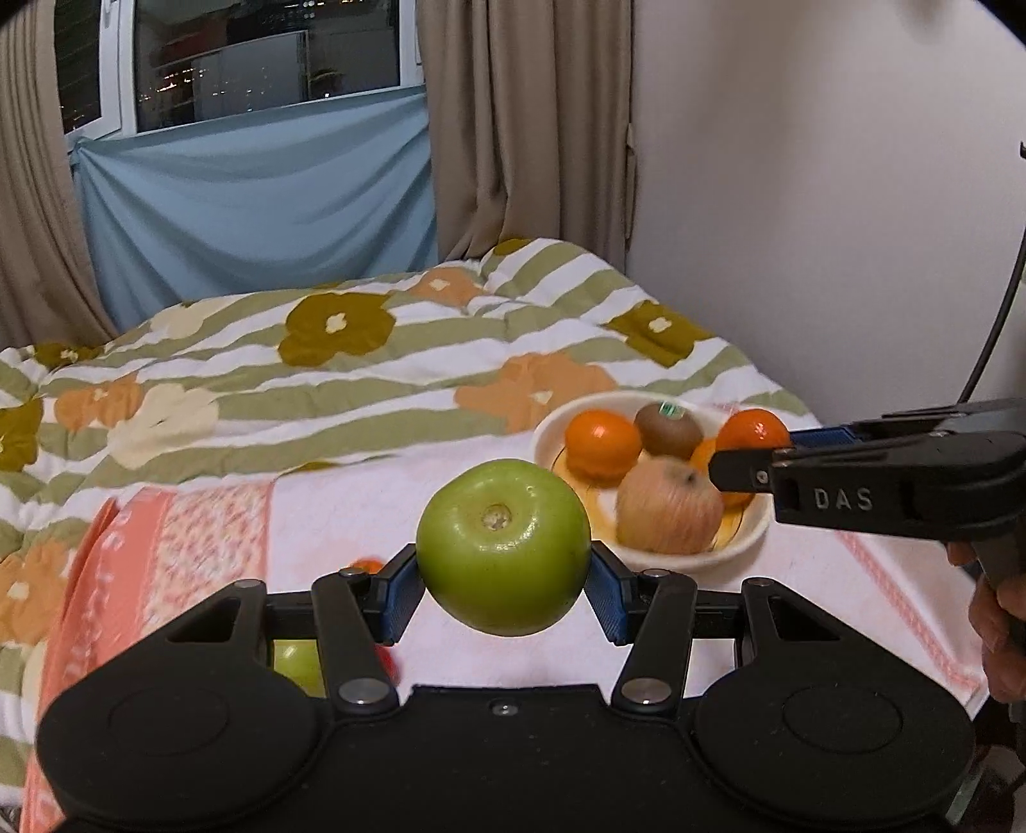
Q: Compared to 100 millimeters, is the green apple at column 504, row 536 wider? Write 1 for yes and 0 for no.
A: 0
Q: From this vantage point, how far off is the green apple at column 504, row 536? No need to be exact.
A: 121 millimeters.
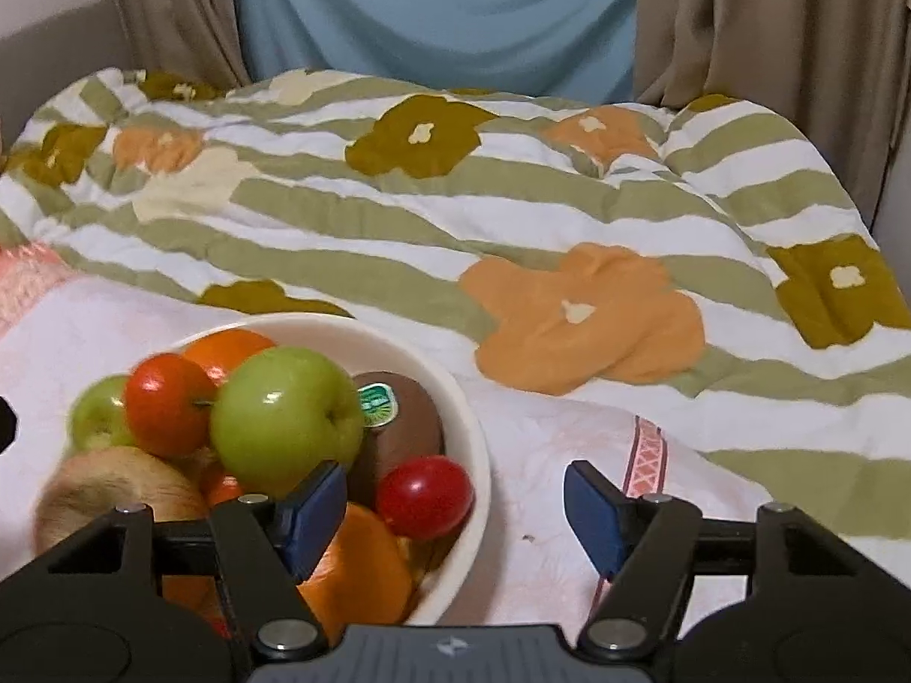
Q: Compared to 20 millimeters, is the red tomato at column 423, row 499 wider? Write 1 for yes and 0 for no.
A: 1
Q: From this vantage point, how far off is the bowl at column 356, row 347? No need to be exact.
A: 271 millimeters.
